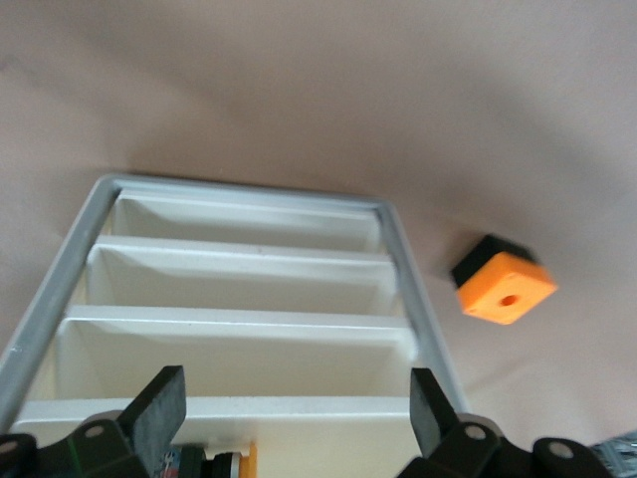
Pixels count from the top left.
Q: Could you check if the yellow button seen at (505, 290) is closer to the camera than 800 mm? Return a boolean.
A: true
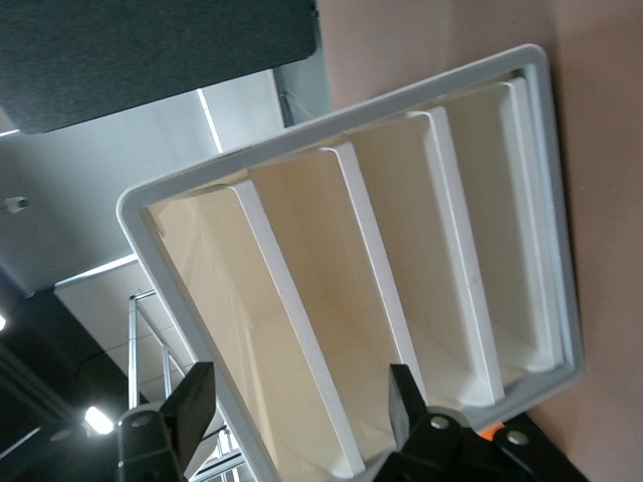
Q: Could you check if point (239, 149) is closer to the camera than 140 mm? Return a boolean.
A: false
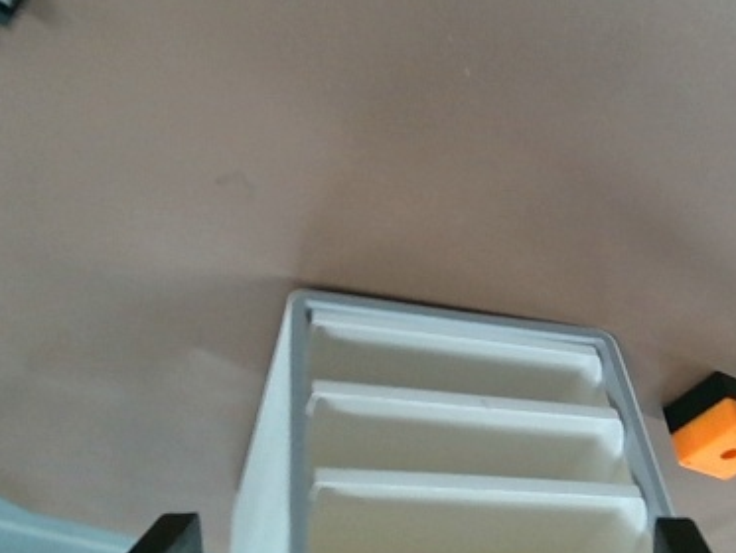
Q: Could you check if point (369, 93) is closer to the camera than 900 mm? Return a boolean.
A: true
